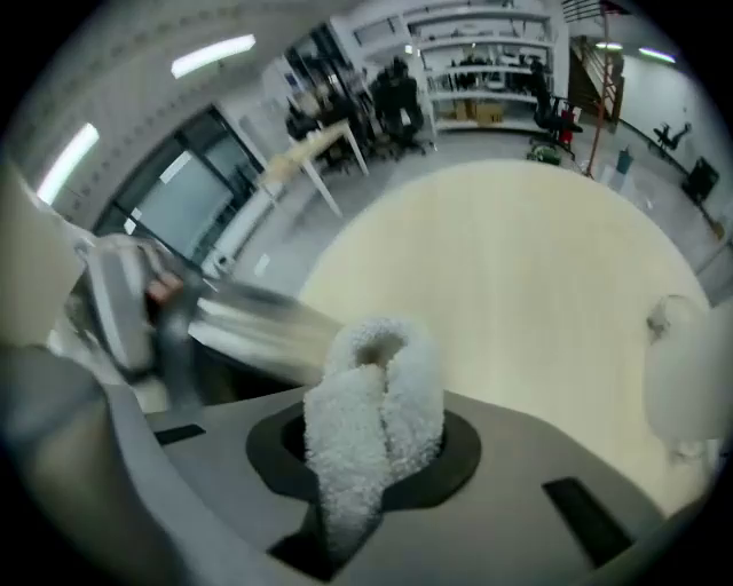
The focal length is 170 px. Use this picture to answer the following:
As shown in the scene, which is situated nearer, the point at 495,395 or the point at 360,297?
the point at 495,395

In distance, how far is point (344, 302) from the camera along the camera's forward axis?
0.254m

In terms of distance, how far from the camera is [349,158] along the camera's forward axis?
6.401 ft

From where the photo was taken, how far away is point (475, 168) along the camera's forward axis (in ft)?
0.861

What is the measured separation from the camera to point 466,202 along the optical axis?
0.236 meters

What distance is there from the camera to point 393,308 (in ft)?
0.667

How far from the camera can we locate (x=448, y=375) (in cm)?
13.6

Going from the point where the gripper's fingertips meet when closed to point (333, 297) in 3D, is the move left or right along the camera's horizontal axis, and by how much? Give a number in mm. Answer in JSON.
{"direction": "left", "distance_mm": 48}

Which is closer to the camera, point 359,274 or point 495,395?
point 495,395

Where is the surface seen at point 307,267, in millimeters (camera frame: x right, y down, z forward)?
(-503, -228, 1360)

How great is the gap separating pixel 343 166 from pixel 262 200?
150.1 centimetres

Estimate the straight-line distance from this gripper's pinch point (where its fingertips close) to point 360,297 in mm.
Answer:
146

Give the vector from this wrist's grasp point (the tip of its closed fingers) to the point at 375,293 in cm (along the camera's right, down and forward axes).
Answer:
(1.5, -5.5, 12.5)

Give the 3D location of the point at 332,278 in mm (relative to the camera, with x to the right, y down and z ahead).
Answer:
(-62, -28, 291)

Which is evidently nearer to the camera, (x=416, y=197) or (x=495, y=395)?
(x=495, y=395)

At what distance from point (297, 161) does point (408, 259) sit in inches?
58.77

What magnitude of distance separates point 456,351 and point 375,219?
27.8 cm

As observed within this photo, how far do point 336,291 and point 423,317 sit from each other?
0.489ft

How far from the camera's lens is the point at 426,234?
24.3 cm

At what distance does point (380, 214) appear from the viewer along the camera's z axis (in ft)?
1.060

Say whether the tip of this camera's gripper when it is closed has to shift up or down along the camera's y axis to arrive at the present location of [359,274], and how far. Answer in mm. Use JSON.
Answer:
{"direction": "up", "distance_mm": 86}

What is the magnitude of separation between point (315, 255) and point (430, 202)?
49.63 inches

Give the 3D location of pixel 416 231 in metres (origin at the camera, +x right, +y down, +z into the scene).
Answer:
(0.073, -0.099, 0.255)

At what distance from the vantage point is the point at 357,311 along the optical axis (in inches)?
9.06

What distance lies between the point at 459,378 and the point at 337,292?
0.670 feet
